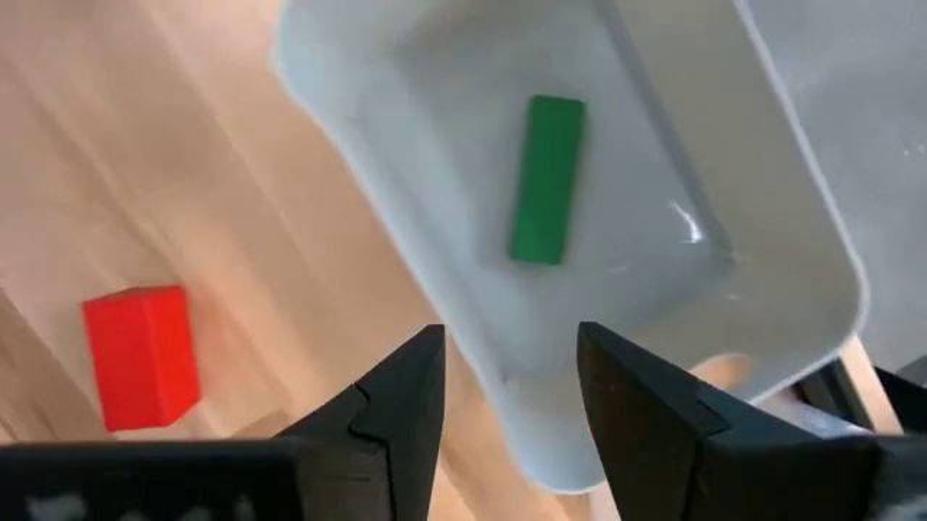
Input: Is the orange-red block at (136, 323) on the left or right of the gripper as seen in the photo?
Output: Left.
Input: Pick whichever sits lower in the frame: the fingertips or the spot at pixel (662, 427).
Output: The spot at pixel (662, 427).
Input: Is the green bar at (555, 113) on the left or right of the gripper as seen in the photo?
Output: Right.
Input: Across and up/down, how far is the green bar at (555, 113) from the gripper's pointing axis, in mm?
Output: Right: 26 mm / up: 44 mm.
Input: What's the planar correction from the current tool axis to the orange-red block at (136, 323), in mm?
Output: Left: 159 mm / down: 42 mm.
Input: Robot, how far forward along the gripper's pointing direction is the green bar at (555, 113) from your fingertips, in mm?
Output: Approx. 127 mm.
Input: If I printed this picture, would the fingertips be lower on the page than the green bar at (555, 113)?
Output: Yes.
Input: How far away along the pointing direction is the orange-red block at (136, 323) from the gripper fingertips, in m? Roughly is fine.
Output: Approx. 0.09 m.
